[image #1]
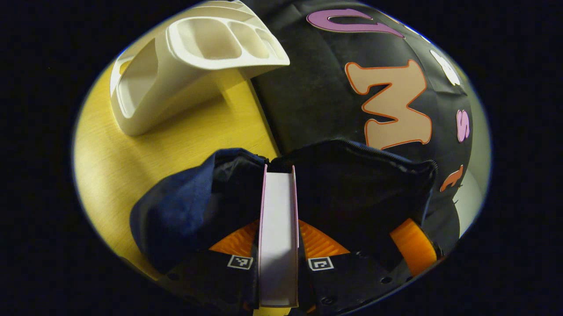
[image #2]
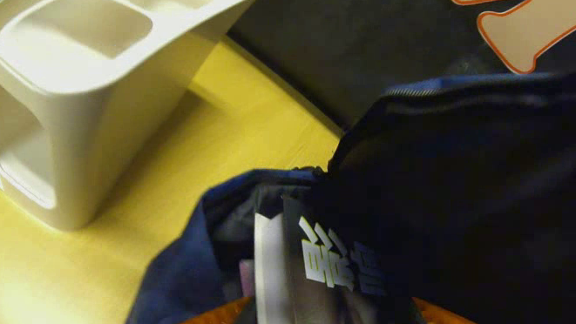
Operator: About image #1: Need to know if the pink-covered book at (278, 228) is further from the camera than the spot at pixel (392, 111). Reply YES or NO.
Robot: NO
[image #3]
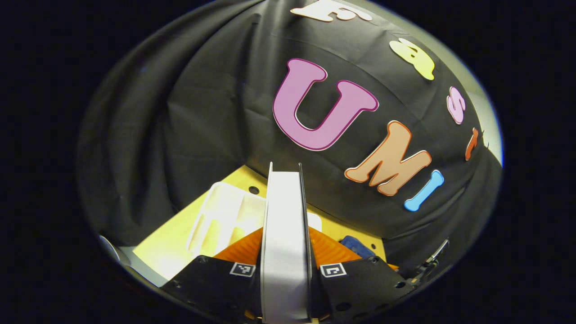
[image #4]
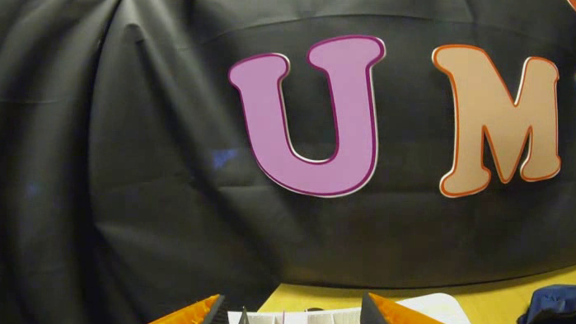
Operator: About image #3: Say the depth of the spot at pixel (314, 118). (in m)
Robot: 0.430 m.
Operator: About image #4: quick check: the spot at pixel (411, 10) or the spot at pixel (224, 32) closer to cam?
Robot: The spot at pixel (411, 10) is closest.
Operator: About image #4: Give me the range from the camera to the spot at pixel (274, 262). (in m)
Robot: 0.657 m or so.
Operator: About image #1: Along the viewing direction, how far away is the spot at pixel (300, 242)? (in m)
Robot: About 0.091 m.
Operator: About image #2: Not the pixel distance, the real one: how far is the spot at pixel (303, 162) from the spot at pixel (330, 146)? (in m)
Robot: Roughly 0.067 m in a straight line.
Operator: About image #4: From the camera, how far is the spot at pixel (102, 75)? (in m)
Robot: Maybe 0.491 m.
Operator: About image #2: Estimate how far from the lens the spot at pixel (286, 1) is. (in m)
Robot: I'd estimate 0.360 m.
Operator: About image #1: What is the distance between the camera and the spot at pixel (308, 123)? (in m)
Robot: 0.445 m or so.
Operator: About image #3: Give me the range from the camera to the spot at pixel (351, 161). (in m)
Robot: Estimated at 0.456 m.
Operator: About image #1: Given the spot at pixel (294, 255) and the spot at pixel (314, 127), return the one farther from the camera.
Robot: the spot at pixel (314, 127)
